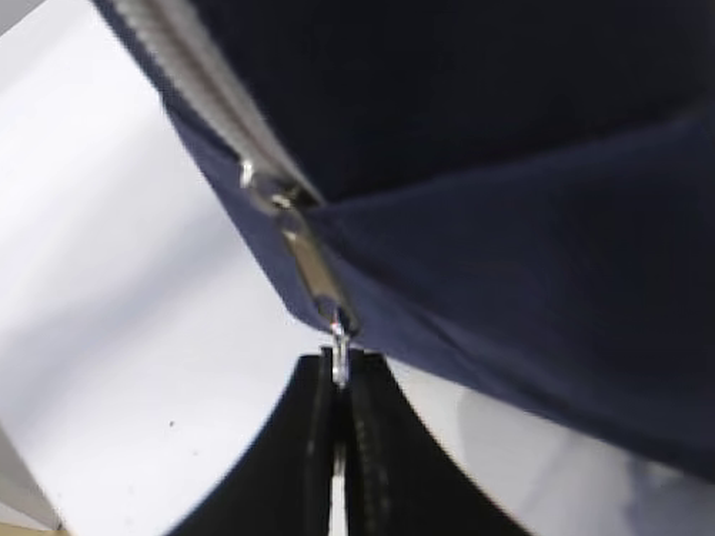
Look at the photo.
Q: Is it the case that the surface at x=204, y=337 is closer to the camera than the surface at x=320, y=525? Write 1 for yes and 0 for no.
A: 0
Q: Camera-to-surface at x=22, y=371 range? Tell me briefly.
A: Looks like 26.3 centimeters.
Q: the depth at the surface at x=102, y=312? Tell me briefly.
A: Somewhere near 26.6 centimeters.
